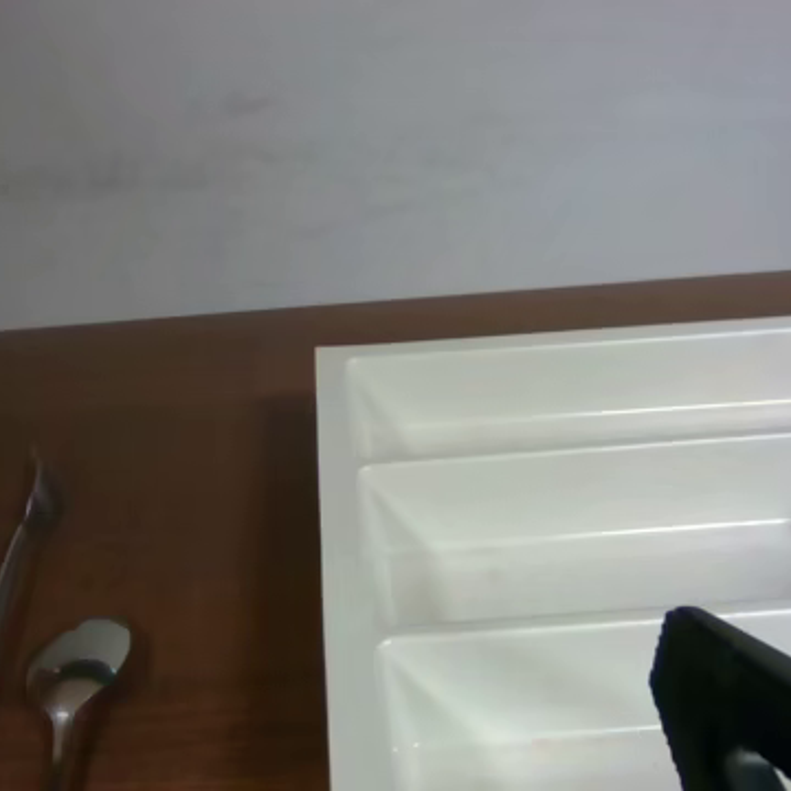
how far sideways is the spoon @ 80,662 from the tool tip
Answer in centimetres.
Left: 10.4 centimetres
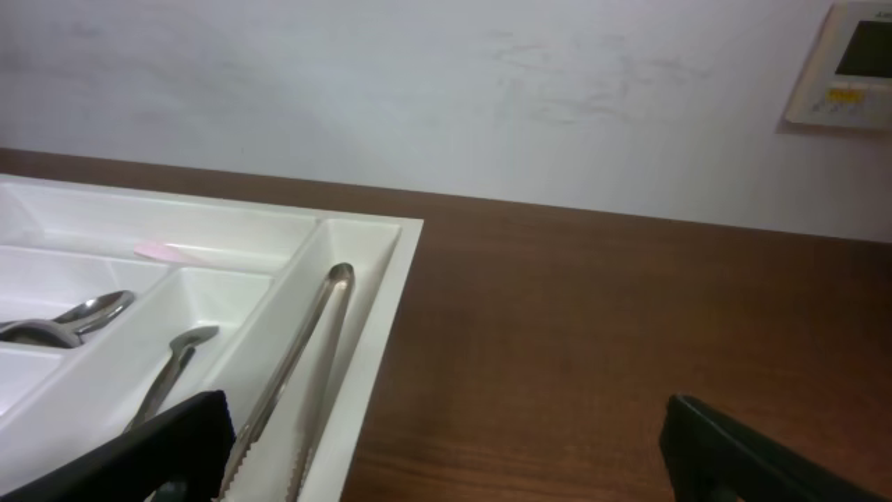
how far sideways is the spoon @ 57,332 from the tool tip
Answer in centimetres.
Left: 29.1 centimetres
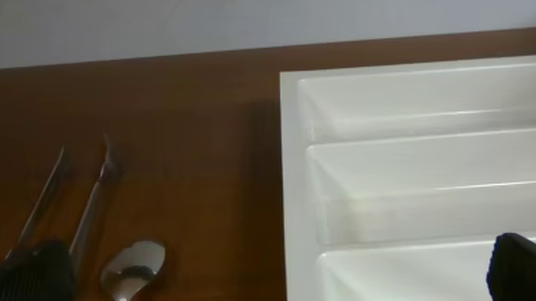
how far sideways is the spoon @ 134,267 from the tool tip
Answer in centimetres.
Left: 10.4 centimetres
